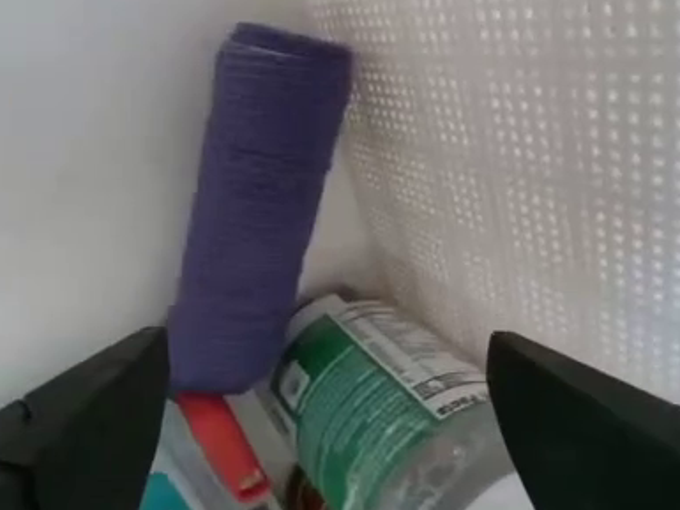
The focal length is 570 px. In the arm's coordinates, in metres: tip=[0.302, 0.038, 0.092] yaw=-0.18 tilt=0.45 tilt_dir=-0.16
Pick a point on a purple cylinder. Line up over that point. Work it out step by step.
Purple cylinder: pixel (249, 203)
Where the gripper would land: (227, 262)
Offset right in the image ≈ 0.007 m
Offset up in the image ≈ 0.017 m
Image right, in the arm's axes = (cos(yaw), sin(yaw)) = (cos(-0.18), sin(-0.18)) = (0.984, -0.179)
Image up, in the arm's axes = (-sin(yaw), cos(yaw)) = (0.179, 0.984)
Move = offset right × image right + offset up × image up = 0.007 × (0.984, -0.179) + 0.017 × (0.179, 0.984) = (0.010, 0.015) m
Goal = tip + move = (0.302, 0.038) + (0.010, 0.015) = (0.312, 0.053) m
Distance to move = √(0.010² + 0.015²) = 0.018 m
Lined up already (within 0.02 m)? 0.018 < 0.02, so yes
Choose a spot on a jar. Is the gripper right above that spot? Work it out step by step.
Jar: pixel (396, 415)
Where the gripper would land: (227, 262)
Offset right in the image ≈ 0.037 m
Offset up in the image ≈ -0.042 m
Image right, in the arm's axes = (cos(yaw), sin(yaw)) = (cos(-0.18), sin(-0.18)) = (0.984, -0.179)
Image up, in the arm's axes = (-sin(yaw), cos(yaw)) = (0.179, 0.984)
Move = offset right × image right + offset up × image up = 0.037 × (0.984, -0.179) + (-0.042) × (0.179, 0.984) = (0.029, -0.048) m
Goal = tip + move = (0.302, 0.038) + (0.029, -0.048) = (0.331, -0.010) m
Distance to move = √(0.029² + (-0.048)²) = 0.056 m
Lined up (within 0.02 m)? 0.056 ≥ 0.02, so no
